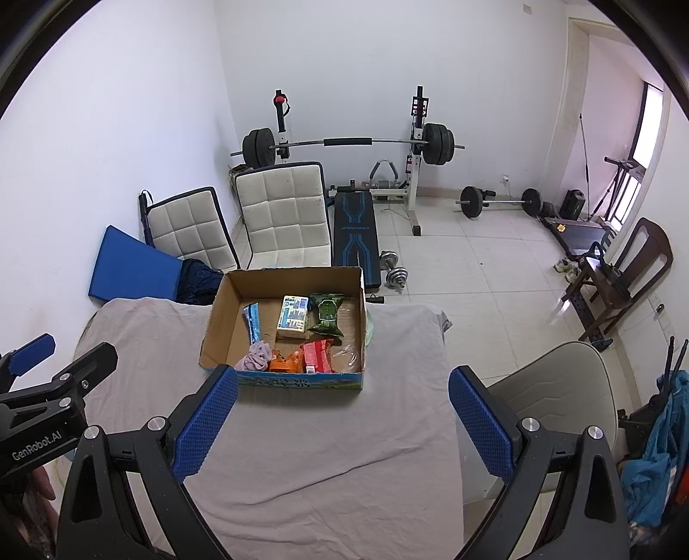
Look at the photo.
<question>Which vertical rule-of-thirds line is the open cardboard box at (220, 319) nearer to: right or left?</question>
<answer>Left</answer>
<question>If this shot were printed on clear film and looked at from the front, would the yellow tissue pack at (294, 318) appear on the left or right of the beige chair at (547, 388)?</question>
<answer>Left</answer>
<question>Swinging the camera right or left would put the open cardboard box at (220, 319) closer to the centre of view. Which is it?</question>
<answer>Left</answer>
